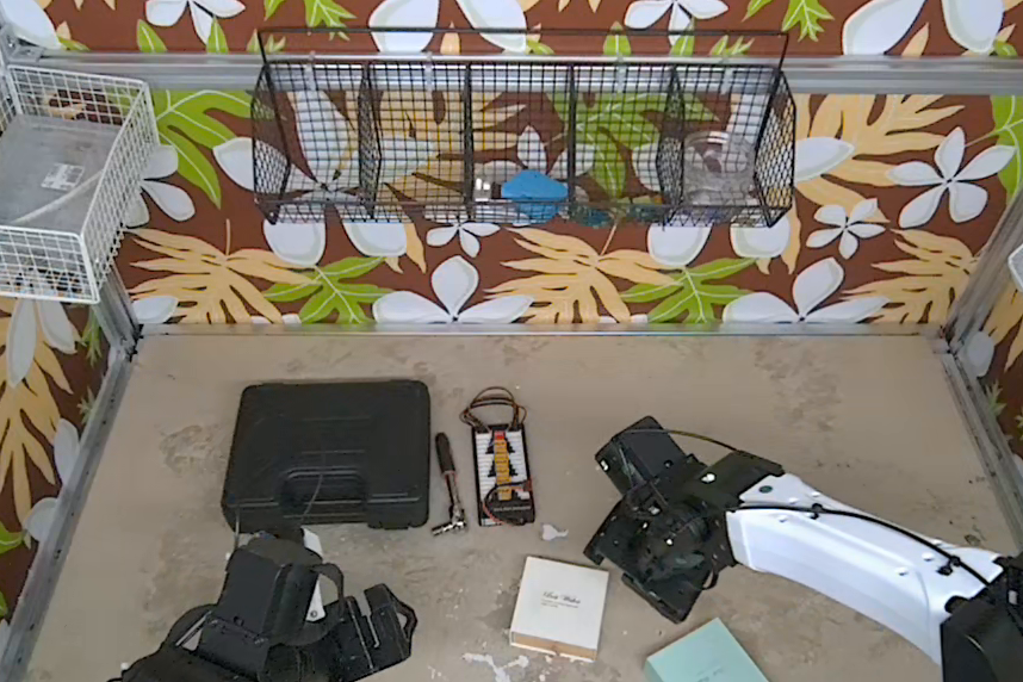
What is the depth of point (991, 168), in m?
1.074
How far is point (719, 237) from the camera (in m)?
1.149
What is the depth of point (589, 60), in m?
0.933
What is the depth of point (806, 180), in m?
1.087
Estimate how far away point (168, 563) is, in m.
1.002
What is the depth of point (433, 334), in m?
1.245
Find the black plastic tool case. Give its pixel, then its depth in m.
(314, 452), 1.033 m
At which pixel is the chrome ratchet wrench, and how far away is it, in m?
(446, 462), 1.079 m
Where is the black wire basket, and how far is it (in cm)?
(367, 129), 98.6 cm
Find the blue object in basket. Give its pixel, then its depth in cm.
(535, 192), 96.6 cm
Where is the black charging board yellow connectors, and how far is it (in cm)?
(504, 495), 104.0 cm
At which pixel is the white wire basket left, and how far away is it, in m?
(24, 183), 0.860 m
